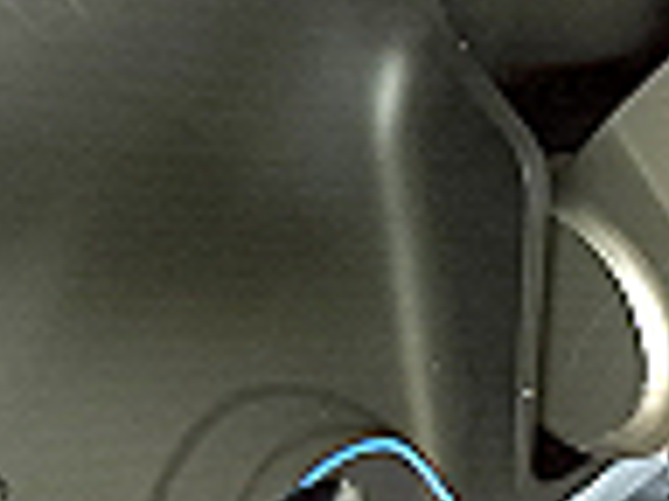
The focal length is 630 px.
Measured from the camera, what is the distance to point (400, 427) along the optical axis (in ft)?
0.832

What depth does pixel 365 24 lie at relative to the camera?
204 millimetres

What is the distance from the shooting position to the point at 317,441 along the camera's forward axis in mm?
235

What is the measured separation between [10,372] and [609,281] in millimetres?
180

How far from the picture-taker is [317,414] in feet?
0.759

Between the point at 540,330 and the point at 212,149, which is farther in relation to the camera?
the point at 540,330

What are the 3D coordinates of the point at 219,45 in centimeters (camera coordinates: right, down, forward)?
(-3.2, -5.8, 18.4)

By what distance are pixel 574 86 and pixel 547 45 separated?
0.030m

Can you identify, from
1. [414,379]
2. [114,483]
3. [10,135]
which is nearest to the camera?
[10,135]

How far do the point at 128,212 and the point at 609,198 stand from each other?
0.151m

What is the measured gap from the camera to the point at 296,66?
19.6cm

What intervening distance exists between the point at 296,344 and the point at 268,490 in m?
0.056

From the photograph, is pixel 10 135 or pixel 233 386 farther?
pixel 233 386

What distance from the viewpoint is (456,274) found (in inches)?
8.99

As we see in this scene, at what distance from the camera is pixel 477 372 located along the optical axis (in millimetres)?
244

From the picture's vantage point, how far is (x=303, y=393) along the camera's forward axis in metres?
0.226

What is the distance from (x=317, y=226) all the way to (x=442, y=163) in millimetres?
48

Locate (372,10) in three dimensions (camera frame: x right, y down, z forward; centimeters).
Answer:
(1.3, -7.8, 20.4)

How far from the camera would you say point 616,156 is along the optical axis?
0.196 meters

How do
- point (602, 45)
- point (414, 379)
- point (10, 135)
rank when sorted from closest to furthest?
point (10, 135)
point (414, 379)
point (602, 45)

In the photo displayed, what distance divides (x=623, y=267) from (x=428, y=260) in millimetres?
69

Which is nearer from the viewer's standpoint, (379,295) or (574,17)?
(379,295)

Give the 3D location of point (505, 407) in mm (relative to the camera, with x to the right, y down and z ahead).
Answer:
(69, 64, 246)
